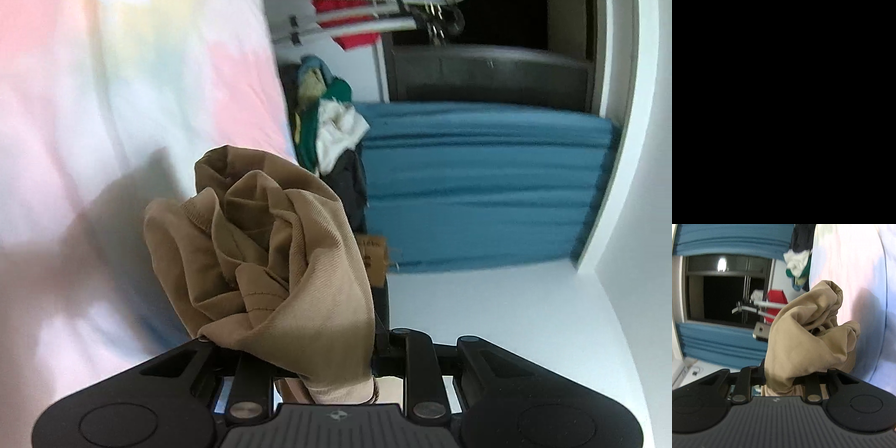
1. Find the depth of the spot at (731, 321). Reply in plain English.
About 211 cm from the camera.
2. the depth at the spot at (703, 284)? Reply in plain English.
172 cm or so.
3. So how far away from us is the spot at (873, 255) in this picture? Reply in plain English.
Estimated at 18 cm.
